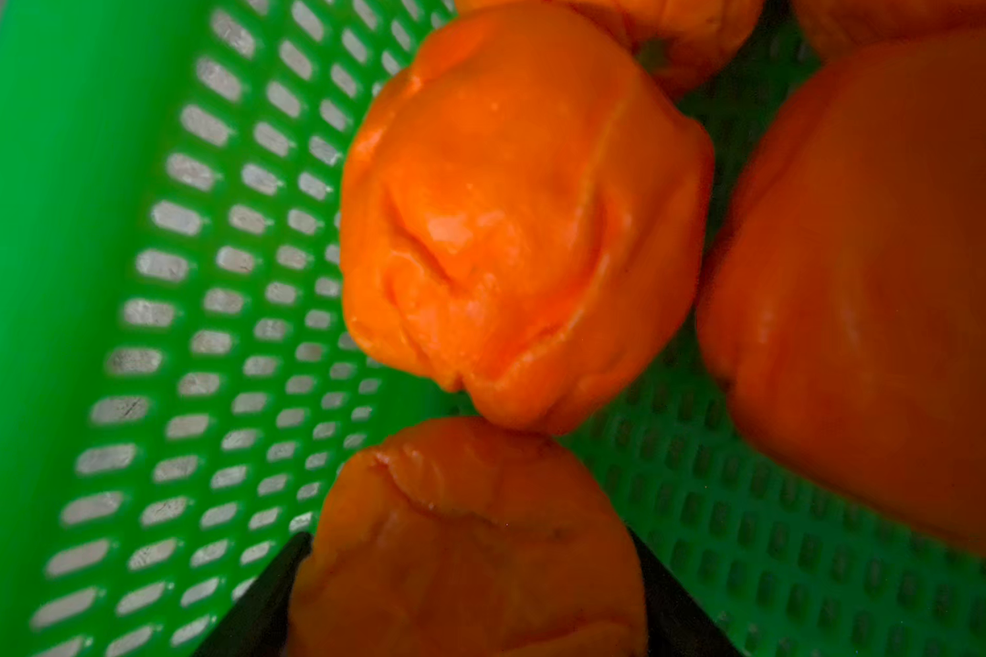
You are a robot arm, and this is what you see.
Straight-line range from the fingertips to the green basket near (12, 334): 8.5cm.
